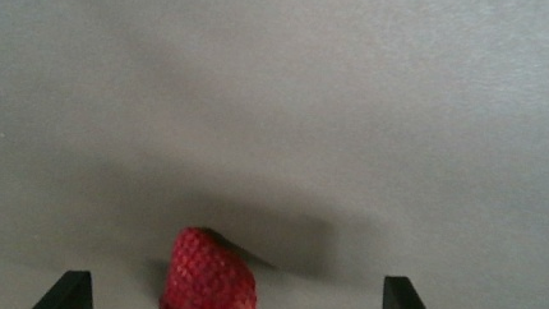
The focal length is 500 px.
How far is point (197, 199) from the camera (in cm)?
16.4
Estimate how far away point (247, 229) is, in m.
0.17
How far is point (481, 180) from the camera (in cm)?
16.1
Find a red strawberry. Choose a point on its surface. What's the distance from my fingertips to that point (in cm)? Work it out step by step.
Where the fingertips would meet: at (238, 303), depth ~ 16.4 cm
Red strawberry: at (210, 296), depth ~ 14.9 cm
Ahead = object depth - fingertip depth = 14.9 - 16.4 = -1.5 cm
Right of the fingertips ~ -0.8 cm
Down from the fingertips ~ -0.8 cm
Total distance = sqrt(ahead**2 + right**2 + down**2) = sqrt((-1.5)**2 + (-0.8)**2 + (-0.8)**2) = 1.9 cm
